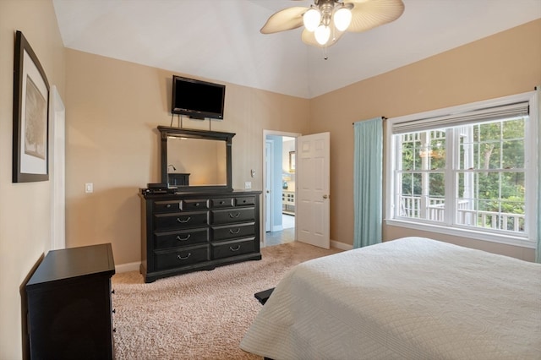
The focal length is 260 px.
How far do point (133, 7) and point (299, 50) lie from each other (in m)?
2.49

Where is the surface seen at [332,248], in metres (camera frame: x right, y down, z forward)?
(1.08, 1.20, 4.61)

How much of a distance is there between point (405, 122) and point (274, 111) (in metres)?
2.17

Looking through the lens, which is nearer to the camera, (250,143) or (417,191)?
(417,191)

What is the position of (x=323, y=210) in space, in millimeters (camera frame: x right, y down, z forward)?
(922, 524, 4617)

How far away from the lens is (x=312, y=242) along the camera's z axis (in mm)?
4832

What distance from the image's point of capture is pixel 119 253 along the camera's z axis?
3467 millimetres

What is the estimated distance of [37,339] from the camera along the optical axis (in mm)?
1289

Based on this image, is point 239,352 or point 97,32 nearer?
point 239,352

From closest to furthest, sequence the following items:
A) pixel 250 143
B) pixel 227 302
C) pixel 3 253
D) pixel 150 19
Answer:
pixel 3 253, pixel 227 302, pixel 150 19, pixel 250 143

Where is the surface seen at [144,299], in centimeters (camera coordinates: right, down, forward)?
(-130, 124, 274)

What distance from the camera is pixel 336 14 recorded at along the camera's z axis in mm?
1823

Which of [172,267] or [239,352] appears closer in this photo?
[239,352]

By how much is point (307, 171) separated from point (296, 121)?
1010mm

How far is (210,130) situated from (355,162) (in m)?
2.34

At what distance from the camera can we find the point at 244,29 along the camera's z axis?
12.3 ft

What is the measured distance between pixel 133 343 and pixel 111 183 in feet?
6.80

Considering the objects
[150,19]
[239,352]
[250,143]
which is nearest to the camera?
[239,352]

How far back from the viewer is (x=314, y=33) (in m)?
2.03

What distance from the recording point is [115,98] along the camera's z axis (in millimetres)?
3396

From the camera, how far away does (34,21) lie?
1.60m

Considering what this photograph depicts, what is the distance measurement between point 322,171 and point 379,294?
3397mm

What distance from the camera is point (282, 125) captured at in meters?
4.92
